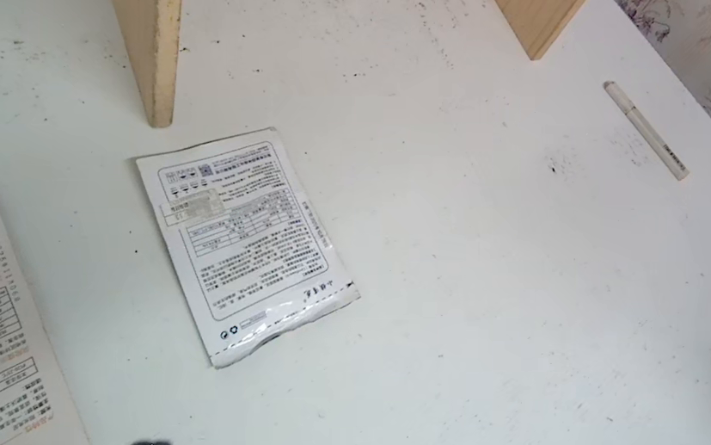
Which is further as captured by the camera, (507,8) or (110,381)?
(507,8)

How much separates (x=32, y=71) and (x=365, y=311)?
0.286 meters

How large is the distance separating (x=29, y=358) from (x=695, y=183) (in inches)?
24.04

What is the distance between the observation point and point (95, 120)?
445mm

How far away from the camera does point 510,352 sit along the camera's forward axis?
0.456 meters

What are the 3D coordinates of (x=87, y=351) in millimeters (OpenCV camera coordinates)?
(-151, 66, 386)

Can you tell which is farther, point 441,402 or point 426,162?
point 426,162

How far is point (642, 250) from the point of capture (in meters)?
0.535

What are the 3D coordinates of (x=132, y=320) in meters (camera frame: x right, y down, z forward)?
(-0.132, 0.053, 0.400)

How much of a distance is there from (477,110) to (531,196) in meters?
0.096

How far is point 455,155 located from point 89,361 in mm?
306

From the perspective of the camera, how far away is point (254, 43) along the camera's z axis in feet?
1.669

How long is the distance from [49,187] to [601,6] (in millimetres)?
626

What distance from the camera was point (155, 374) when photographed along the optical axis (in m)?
0.391

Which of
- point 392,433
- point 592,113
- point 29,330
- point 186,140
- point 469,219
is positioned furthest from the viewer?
point 592,113

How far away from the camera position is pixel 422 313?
0.450 metres

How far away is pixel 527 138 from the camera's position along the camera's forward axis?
553 mm

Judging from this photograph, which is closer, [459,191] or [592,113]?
[459,191]

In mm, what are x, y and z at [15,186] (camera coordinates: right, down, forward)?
(-211, -26, 413)

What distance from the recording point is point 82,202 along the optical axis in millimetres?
420

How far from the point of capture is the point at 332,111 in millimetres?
501

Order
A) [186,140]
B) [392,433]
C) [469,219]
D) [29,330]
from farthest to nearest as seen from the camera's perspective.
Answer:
[469,219]
[186,140]
[392,433]
[29,330]

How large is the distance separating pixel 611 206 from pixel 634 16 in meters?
0.384
